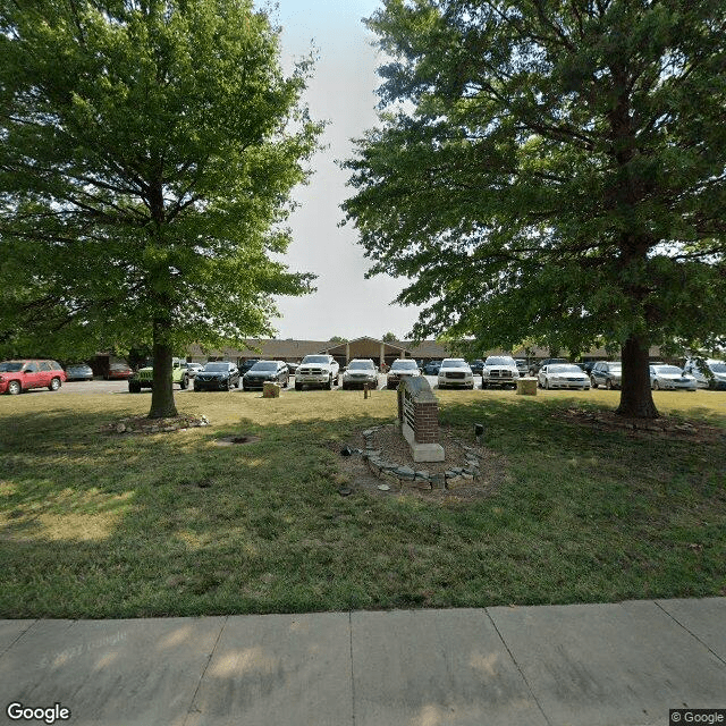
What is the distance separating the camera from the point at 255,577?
3.80 m

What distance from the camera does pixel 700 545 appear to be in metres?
4.50

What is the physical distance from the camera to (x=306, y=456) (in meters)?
7.61

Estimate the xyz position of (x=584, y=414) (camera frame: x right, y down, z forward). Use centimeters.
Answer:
(654, 152, 1157)

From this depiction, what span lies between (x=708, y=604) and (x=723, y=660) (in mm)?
815

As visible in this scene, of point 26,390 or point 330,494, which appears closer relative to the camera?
point 330,494

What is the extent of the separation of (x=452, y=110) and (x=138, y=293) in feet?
27.8

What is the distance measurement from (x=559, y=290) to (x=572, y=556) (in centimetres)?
585

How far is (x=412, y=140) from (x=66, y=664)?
9666 mm

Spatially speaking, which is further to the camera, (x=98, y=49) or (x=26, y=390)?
(x=26, y=390)

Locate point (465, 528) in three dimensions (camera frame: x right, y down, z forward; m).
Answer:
(1.25, 2.01, 4.78)

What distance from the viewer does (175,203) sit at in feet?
32.9

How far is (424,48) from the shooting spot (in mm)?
8375

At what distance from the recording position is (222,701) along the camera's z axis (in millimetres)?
2494

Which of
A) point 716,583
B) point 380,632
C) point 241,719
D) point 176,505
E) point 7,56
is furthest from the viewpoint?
point 7,56

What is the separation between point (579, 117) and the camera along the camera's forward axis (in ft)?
28.9

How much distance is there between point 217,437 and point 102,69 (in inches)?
316

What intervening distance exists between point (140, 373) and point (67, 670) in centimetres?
2009

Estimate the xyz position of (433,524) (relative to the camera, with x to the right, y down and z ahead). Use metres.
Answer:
(0.88, 2.00, 4.84)

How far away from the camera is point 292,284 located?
34.2 ft

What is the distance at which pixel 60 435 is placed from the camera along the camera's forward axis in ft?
32.3

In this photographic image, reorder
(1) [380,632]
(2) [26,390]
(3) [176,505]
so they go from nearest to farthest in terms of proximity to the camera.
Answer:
(1) [380,632] < (3) [176,505] < (2) [26,390]

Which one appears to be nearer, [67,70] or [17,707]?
[17,707]
